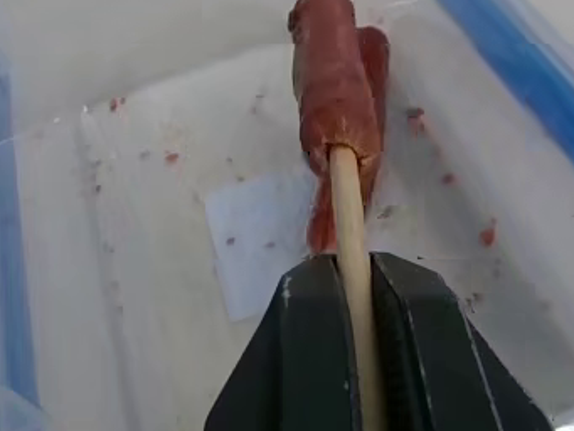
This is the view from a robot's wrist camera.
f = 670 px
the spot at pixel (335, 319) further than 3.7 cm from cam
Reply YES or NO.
YES
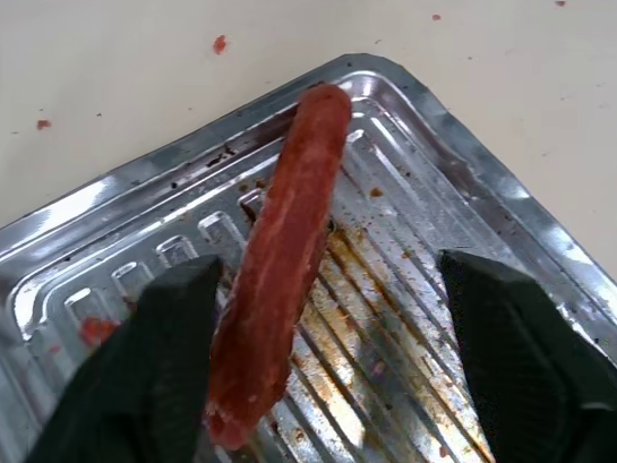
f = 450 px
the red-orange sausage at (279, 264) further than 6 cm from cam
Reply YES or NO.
YES
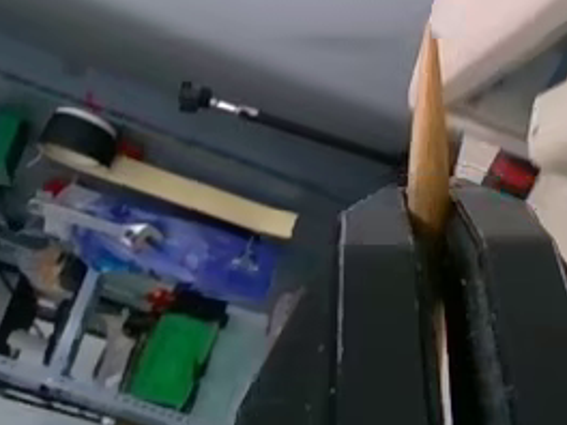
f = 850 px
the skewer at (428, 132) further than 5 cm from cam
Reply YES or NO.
YES
